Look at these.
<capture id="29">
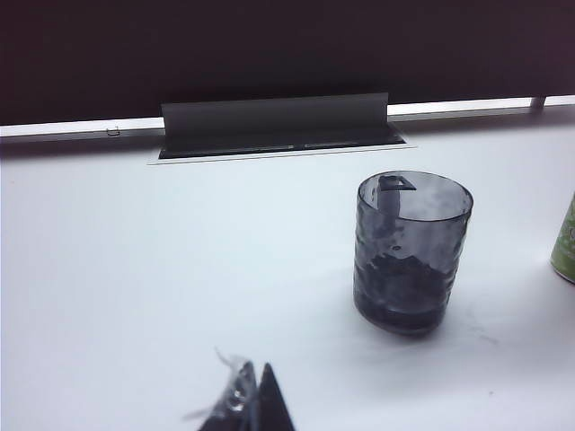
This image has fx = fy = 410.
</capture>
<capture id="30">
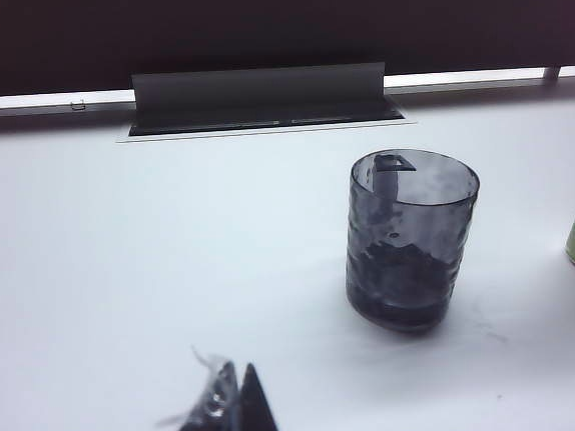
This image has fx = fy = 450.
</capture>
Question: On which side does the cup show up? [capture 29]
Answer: Right.

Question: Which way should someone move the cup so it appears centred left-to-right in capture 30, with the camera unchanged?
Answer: Left.

